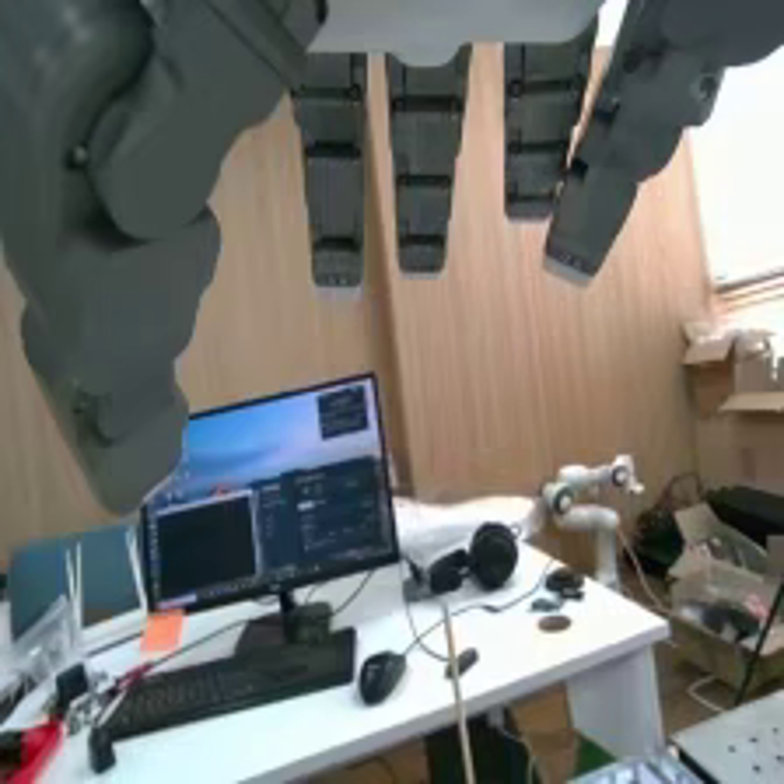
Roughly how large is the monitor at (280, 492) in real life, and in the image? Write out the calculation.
Actual size ≈ 53.1 cm
Opposite edges: (144, 519), (385, 473)
Apparent size = √((385 - 144)² + (519 - 473)²) = 245 px
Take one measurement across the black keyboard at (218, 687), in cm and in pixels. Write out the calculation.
Actual size ≈ 42.9 cm
Opposite edges: (113, 714), (351, 654)
Apparent size = √((351 - 113)² + (714 - 654)²) = 245 px
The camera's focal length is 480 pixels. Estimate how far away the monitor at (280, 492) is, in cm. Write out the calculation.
Distance from the camera = focal length · actual size / apparent size = 480 · 53.1 / 245 = 104.0 cm
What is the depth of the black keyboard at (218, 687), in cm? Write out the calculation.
Distance from the camera = focal length · actual size / apparent size = 480 · 42.9 / 245 = 84.0 cm
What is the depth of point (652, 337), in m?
3.089
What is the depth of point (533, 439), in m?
2.832
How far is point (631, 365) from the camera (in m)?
3.038
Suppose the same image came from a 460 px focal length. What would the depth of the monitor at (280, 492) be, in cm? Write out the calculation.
Distance from the camera = focal length · actual size / apparent size = 460 · 53.1 / 245 = 99.7 cm
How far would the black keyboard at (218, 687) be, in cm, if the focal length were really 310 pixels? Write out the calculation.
Distance from the camera = focal length · actual size / apparent size = 310 · 42.9 / 245 = 54.3 cm
